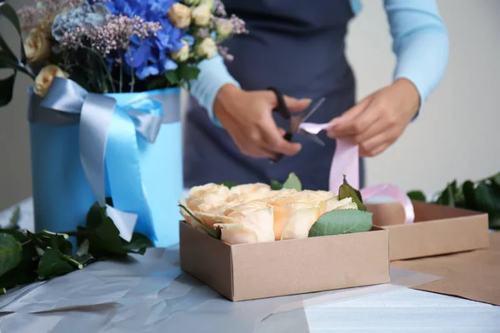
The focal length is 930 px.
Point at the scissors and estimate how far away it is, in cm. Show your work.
Location: (296, 119)
Endpoints: (273, 86), (320, 145)
Apparent span = √((320 - 273)² + (145 - 86)²) = 75 px
Physical span ≈ 10.1 cm
Distance = focal length · physical span / apparent span = 930 · 10.1 / 75 = 125.2 cm
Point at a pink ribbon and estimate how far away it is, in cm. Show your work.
Location: (352, 172)
Endpoints: (301, 124), (413, 220)
Apparent span = √((413 - 301)² + (220 - 124)²) = 148 px
Physical span ≈ 19.5 cm
Distance = focal length · physical span / apparent span = 930 · 19.5 / 148 = 122.5 cm
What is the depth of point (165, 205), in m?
1.142
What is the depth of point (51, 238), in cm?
98.3
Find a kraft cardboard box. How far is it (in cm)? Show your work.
Location: (286, 263)
Endpoints: (181, 265), (387, 261)
Apparent span = √((387 - 181)² + (265 - 261)²) = 206 px
Physical span ≈ 20.2 cm
Distance = focal length · physical span / apparent span = 930 · 20.2 / 206 = 91.2 cm
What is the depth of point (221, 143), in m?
1.812
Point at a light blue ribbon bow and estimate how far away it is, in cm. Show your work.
Location: (111, 149)
Endpoints: (72, 81), (152, 239)
Apparent span = √((152 - 72)² + (239 - 81)²) = 177 px
Physical span ≈ 20.7 cm
Distance = focal length · physical span / apparent span = 930 · 20.7 / 177 = 108.8 cm
